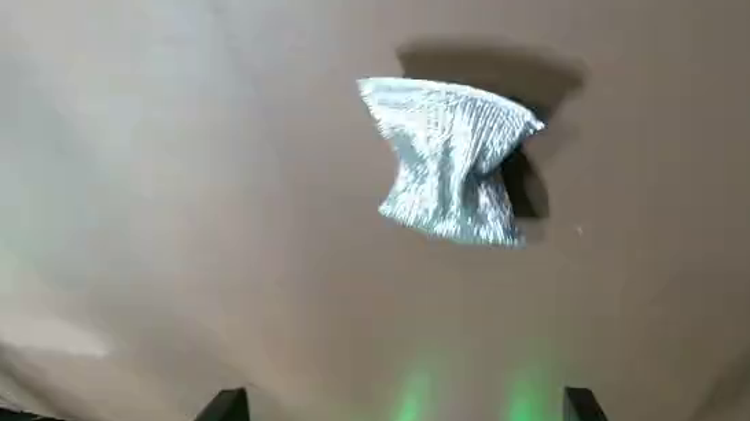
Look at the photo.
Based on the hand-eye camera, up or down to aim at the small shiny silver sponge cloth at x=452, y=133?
up
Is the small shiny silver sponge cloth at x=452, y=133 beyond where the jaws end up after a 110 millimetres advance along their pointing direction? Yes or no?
Yes
